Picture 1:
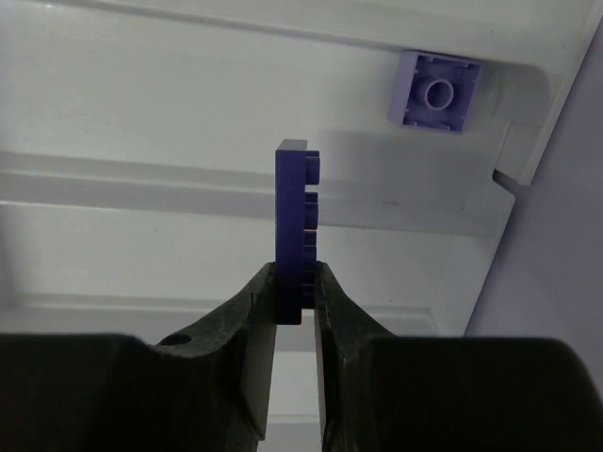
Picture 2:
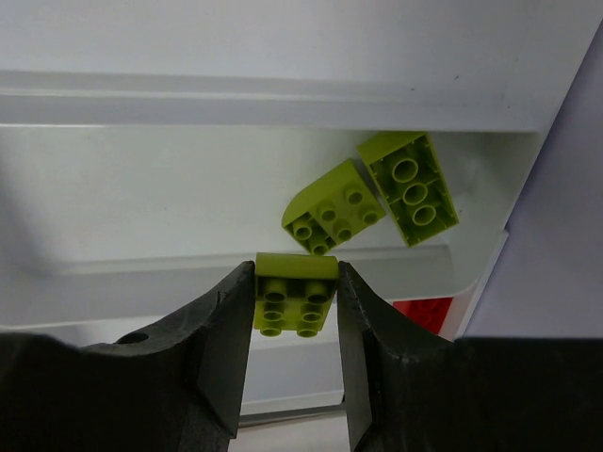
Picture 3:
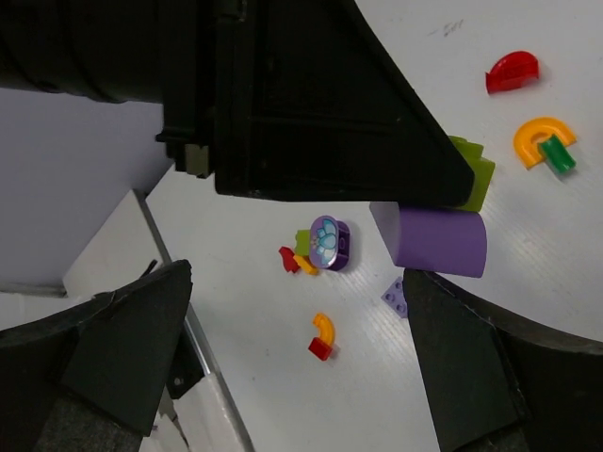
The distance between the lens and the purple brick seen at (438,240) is 12 centimetres.
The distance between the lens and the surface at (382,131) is 12 centimetres.
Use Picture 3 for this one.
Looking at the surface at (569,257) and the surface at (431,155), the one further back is the surface at (569,257).
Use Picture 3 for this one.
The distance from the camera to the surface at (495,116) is 39 centimetres.
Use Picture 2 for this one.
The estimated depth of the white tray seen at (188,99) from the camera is 16 centimetres.
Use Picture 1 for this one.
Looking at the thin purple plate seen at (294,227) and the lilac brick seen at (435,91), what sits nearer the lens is the thin purple plate.
